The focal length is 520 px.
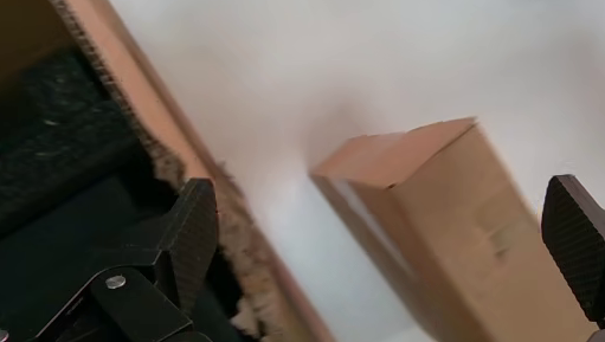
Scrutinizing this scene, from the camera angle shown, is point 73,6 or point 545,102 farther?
point 545,102

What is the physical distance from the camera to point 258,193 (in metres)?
0.460

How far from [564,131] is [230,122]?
32.8 cm

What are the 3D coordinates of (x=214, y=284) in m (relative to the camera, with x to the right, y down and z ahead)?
(-0.077, 0.101, 0.469)

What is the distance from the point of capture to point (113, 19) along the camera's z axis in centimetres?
44.2

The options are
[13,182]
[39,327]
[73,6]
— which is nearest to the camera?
[39,327]

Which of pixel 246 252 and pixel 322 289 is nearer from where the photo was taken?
pixel 246 252

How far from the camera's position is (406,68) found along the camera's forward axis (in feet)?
1.569

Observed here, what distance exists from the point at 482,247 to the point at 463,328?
60mm

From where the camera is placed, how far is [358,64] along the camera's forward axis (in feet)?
1.551

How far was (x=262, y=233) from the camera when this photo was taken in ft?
1.508

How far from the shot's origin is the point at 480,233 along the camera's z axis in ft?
0.749

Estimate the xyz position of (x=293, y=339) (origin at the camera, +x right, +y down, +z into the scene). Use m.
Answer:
(-0.005, 0.094, 0.289)

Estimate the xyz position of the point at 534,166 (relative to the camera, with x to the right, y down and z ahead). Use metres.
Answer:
(0.230, -0.005, 0.493)

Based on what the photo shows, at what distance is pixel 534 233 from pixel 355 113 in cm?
26.0

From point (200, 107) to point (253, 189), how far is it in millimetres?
86

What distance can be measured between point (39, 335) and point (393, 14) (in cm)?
44.1

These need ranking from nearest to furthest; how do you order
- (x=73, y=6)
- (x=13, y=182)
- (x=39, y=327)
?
(x=39, y=327)
(x=73, y=6)
(x=13, y=182)

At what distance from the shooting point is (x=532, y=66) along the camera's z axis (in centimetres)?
49.5

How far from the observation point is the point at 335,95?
0.470 metres

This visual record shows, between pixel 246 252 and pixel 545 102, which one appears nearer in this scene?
pixel 246 252

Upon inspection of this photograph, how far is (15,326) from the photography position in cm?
9.9

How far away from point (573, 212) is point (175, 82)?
377 mm
